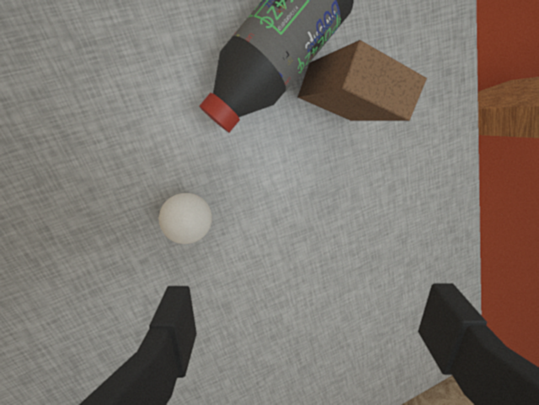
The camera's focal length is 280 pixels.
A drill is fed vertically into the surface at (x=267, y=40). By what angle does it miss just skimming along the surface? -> about 72°
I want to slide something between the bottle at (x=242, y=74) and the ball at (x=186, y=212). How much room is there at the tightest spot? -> about 58 mm
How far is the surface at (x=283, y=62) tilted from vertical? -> about 71°
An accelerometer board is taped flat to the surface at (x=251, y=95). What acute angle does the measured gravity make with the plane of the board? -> about 55°
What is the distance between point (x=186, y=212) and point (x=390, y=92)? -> about 172 mm
